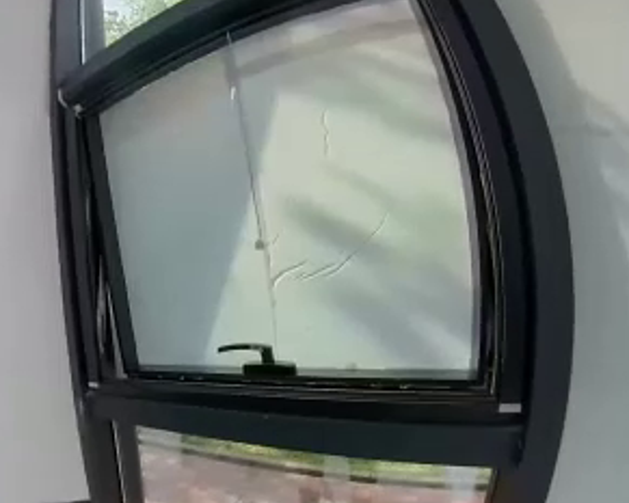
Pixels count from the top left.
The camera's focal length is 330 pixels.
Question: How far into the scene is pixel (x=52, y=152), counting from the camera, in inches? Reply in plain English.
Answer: 25.5in, roughly.

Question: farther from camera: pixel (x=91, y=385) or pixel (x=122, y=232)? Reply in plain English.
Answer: I think pixel (x=122, y=232).

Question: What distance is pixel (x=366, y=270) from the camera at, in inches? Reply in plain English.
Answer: Roughly 24.8in.

